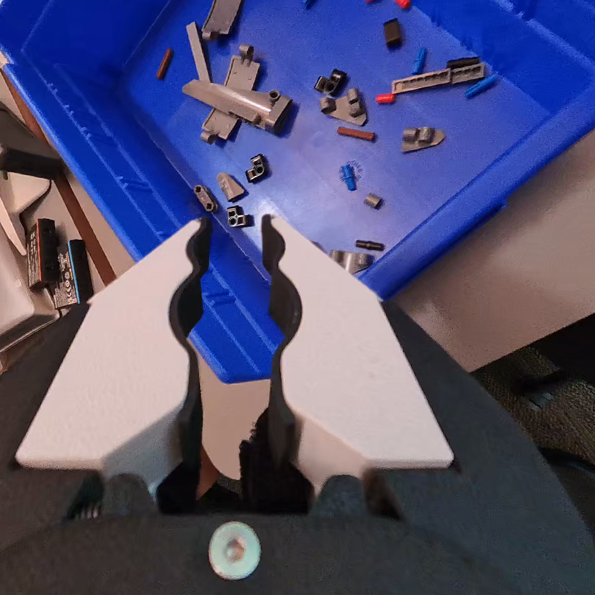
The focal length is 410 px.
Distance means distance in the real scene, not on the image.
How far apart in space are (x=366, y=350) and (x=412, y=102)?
0.219m

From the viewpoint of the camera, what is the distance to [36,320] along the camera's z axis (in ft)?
1.154

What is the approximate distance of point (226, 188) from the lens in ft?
0.944

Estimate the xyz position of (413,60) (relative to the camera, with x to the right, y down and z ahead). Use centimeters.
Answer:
(6.8, -14.5, 25.0)

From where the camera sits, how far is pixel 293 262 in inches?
4.29

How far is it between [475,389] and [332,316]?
0.029 metres

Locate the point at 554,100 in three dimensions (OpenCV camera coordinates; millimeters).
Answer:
(127, -101, 221)

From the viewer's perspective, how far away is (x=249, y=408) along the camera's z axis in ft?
1.008

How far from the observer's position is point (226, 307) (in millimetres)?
234

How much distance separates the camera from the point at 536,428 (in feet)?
3.158

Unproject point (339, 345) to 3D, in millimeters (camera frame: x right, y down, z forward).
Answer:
(8, 9, 86)

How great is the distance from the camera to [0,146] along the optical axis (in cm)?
28.2

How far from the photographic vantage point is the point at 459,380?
8.2 cm

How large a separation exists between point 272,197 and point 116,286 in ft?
0.673

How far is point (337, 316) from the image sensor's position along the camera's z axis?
3.65 inches
